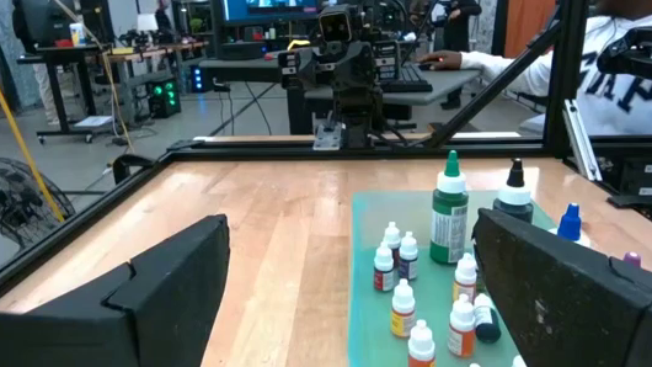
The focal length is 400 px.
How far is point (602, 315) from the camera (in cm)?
6.4
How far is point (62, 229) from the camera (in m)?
0.50
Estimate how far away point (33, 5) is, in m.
3.56
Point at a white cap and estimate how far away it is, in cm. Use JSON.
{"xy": [391, 239], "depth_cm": 39.9}
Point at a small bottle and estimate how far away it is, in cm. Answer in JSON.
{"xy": [402, 302], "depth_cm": 31.8}
